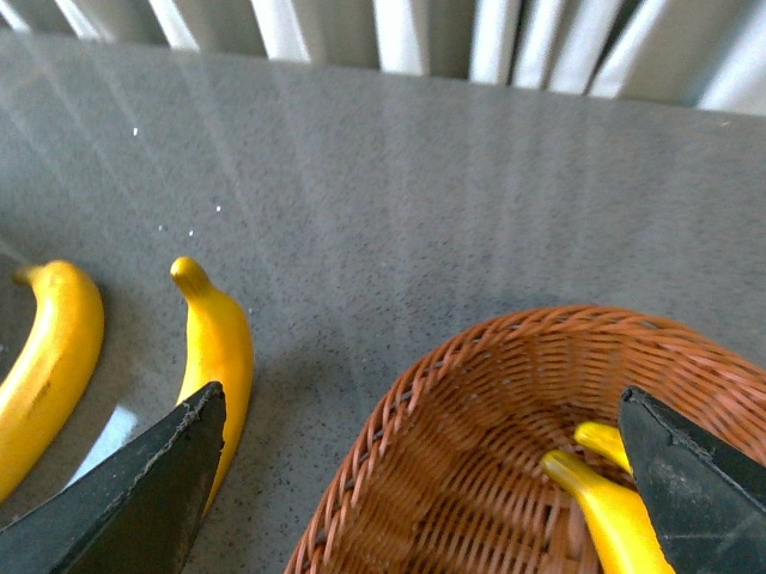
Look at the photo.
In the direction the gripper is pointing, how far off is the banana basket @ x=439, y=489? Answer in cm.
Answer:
9.7
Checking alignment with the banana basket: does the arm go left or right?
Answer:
right
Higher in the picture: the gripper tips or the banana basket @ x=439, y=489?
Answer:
the gripper tips
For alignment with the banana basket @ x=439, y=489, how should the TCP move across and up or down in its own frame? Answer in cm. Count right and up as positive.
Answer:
(2.3, -15.5)
